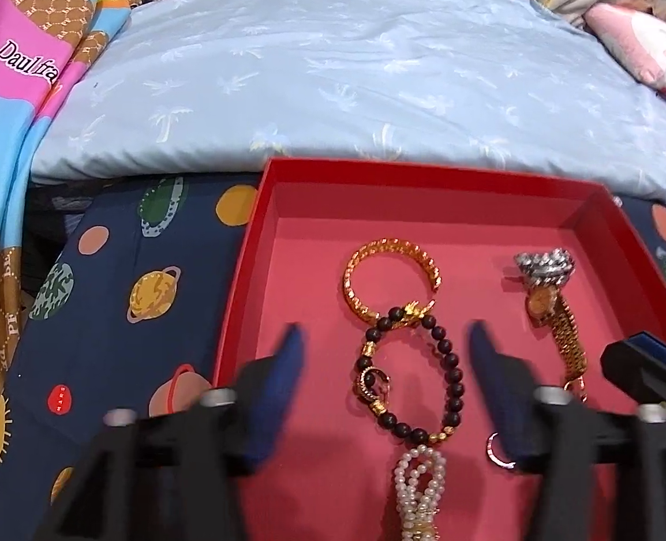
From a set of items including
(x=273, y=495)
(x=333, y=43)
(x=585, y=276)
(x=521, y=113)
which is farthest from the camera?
(x=333, y=43)

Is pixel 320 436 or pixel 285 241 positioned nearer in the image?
pixel 320 436

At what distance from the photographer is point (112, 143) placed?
0.776ft

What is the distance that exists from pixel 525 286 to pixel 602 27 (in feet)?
3.165

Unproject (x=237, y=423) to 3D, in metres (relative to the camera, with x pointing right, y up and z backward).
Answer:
(-0.024, -0.037, -0.079)

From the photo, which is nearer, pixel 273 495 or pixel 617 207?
pixel 273 495

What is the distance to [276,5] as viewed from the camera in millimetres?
513

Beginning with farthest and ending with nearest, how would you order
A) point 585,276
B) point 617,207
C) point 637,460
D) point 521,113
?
point 521,113 → point 585,276 → point 617,207 → point 637,460

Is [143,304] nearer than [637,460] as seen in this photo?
No

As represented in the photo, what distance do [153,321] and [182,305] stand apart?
21 millimetres

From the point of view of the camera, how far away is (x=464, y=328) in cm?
19.0

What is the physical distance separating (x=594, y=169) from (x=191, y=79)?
39.4cm

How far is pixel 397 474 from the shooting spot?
138 mm

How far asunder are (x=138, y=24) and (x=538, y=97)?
2.191 feet

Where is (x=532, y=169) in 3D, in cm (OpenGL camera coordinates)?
(15.7, 7.9, -24.0)

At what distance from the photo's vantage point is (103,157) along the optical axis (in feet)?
0.768

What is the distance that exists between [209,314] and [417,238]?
5.47 inches

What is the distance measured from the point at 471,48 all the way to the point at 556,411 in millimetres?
518

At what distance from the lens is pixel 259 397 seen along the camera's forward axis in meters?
0.086

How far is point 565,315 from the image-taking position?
17.8 centimetres

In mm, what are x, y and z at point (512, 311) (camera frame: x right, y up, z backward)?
(107, -27, -195)

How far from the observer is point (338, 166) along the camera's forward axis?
0.676 feet

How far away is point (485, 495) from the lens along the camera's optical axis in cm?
13.3
